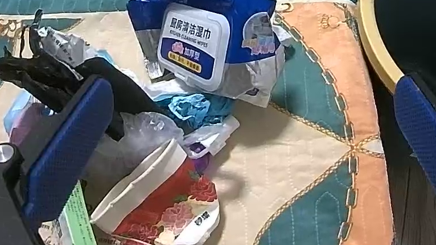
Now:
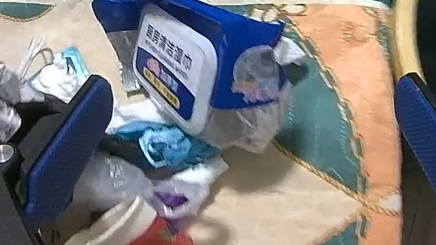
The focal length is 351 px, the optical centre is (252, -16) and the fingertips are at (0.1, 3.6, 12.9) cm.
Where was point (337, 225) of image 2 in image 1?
[331, 166]
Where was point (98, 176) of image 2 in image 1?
[138, 128]
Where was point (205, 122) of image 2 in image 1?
[222, 78]
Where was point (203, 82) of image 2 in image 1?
[220, 45]
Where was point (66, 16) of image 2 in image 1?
[94, 27]
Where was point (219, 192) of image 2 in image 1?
[233, 149]
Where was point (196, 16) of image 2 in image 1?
[213, 0]
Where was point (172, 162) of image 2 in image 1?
[196, 117]
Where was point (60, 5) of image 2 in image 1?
[88, 18]
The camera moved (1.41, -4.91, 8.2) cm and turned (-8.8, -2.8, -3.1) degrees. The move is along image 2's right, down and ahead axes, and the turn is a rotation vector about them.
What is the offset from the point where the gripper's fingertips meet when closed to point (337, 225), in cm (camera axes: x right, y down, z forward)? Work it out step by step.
Same point in image 1: (331, 166)
Lens distortion: too large to triangulate
Depth by eye ≈ 18.8 cm
Right of the camera ≈ 5.6 cm
Down from the camera ≈ 16.1 cm
From the fingertips = (right, down, depth) - fingertips = (5.6, 16.1, 18.8) - (0.1, 3.6, 12.9) = (5.5, 12.5, 5.9) cm
Would the fingertips close on that exact spot? no
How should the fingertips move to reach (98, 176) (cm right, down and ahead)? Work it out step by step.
Same point in image 1: (138, 128)
Lens distortion: too large to triangulate
Depth by eye ≈ 17.3 cm
Right of the camera ≈ -9.3 cm
Down from the camera ≈ 11.6 cm
From the fingertips = (right, down, depth) - fingertips = (-9.3, 11.6, 17.3) - (0.1, 3.6, 12.9) = (-9.4, 8.0, 4.4) cm
Would the fingertips close on that exact spot? no
